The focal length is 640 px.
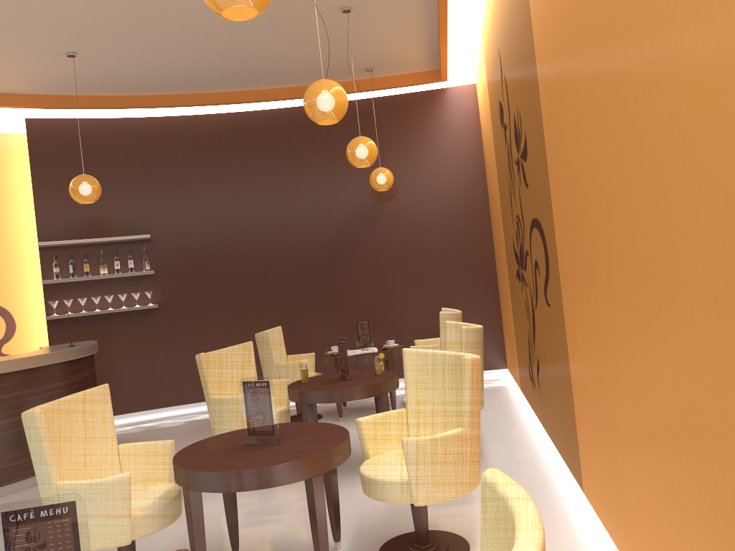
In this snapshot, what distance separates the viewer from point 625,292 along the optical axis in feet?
7.54

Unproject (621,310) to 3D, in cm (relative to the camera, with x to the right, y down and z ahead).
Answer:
(95, 13, 237)

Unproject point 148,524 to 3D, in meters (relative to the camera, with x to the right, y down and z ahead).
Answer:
(-1.04, 1.18, 3.01)

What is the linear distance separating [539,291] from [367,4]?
3.26 meters

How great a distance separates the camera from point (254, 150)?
328 inches

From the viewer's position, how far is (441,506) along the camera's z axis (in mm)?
3912

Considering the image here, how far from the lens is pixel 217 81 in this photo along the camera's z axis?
7653 millimetres

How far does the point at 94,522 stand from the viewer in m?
2.87

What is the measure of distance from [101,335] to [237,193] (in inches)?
96.2

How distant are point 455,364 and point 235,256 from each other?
5320mm

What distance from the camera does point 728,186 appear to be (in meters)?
1.39

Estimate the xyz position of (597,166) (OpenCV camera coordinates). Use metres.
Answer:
(0.90, -0.43, 2.50)

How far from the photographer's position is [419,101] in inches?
326

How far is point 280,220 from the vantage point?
27.4 ft

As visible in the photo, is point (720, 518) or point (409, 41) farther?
point (409, 41)

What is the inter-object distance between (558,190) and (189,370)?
602cm

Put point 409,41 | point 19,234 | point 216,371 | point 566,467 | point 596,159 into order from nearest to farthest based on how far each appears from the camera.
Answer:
point 596,159 < point 566,467 < point 216,371 < point 409,41 < point 19,234

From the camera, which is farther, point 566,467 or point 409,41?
point 409,41

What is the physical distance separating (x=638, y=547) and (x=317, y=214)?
6.38 m

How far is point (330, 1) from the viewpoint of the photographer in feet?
19.1

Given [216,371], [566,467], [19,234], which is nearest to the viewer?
[566,467]

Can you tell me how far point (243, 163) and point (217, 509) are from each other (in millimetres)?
5082

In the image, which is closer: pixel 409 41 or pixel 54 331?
pixel 409 41
